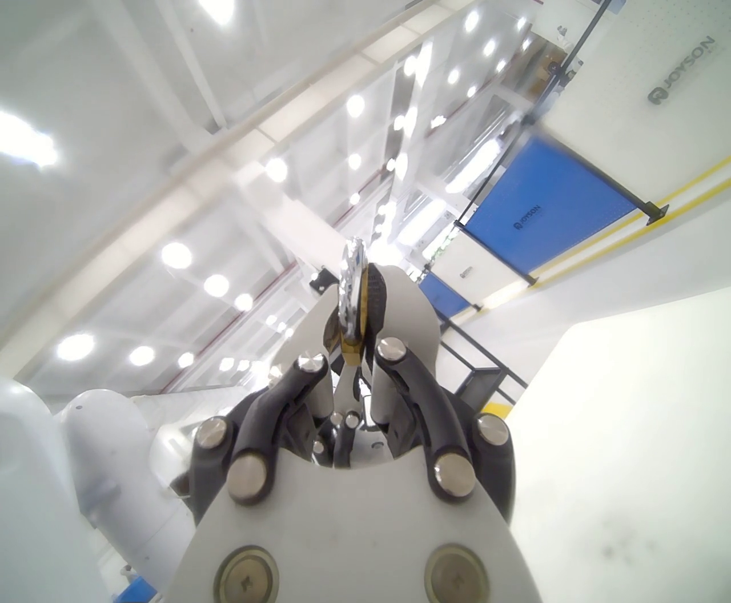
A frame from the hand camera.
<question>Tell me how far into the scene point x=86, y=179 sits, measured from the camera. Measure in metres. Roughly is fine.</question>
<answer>Approximately 2.1 metres</answer>
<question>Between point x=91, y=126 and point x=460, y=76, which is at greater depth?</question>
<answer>Point x=460, y=76</answer>
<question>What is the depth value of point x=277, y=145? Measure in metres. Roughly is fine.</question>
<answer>Approximately 2.7 metres</answer>
